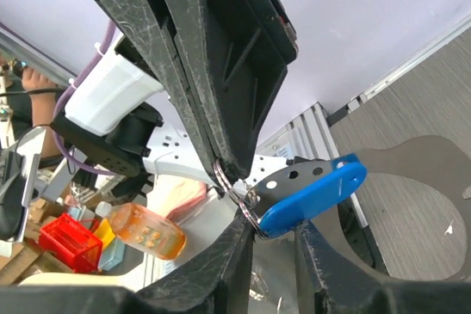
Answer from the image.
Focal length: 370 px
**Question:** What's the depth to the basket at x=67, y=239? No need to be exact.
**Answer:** 291 centimeters.

